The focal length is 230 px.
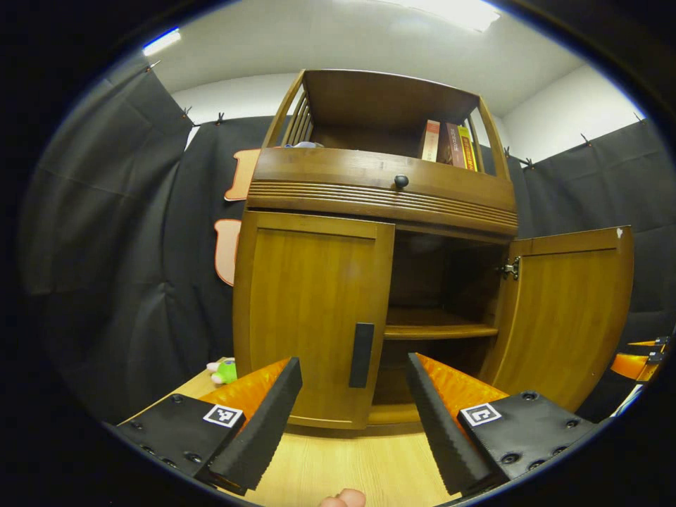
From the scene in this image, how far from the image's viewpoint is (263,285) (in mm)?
378

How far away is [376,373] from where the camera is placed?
0.37 meters

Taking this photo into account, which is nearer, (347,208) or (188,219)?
(347,208)

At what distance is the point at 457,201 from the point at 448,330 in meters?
0.30

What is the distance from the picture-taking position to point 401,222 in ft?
1.29

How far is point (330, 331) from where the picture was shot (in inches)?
14.79

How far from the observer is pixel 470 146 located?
1.762 feet

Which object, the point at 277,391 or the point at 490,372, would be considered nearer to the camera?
the point at 277,391

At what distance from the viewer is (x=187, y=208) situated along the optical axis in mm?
876

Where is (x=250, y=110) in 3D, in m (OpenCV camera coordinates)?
(-0.570, -1.011, 1.069)

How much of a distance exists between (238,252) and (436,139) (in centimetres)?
64.9

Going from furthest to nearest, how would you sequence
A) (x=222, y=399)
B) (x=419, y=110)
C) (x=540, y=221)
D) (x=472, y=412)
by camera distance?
1. (x=540, y=221)
2. (x=419, y=110)
3. (x=222, y=399)
4. (x=472, y=412)

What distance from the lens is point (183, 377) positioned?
0.75m

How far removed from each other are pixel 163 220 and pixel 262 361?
2.877 ft

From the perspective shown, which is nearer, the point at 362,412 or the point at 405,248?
the point at 362,412

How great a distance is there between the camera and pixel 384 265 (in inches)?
15.07

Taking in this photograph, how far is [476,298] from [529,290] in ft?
0.70

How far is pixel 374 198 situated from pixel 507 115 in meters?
2.54

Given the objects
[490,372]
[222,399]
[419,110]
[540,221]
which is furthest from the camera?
[540,221]

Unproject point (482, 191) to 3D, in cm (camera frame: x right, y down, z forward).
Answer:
(30.3, -15.3, 39.0)

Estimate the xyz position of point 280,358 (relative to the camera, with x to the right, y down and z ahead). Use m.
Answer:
(-0.111, 0.222, 0.371)

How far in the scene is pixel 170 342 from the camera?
0.75 m

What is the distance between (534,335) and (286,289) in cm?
46.5
